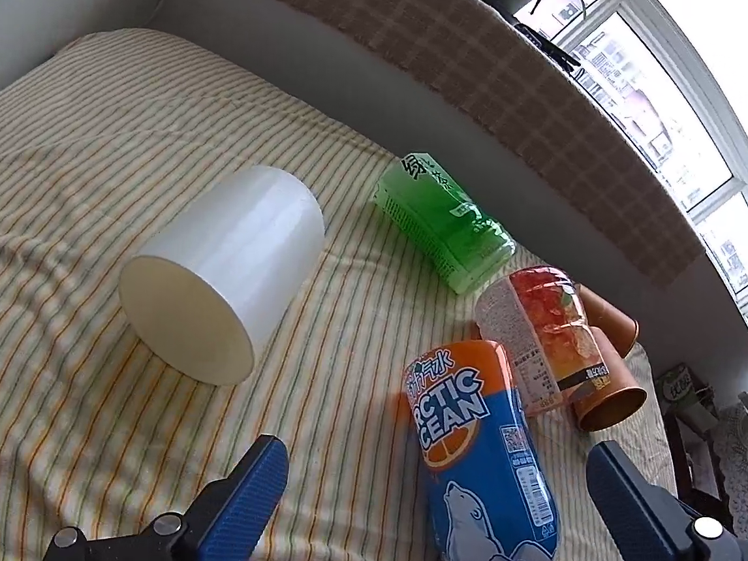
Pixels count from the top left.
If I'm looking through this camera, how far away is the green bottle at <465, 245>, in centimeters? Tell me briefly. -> Along the camera's viewing axis, the green bottle at <465, 245> is 30.0 cm out.
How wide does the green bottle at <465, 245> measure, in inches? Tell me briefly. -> From the image, the width of the green bottle at <465, 245> is estimated at 2.3 in.
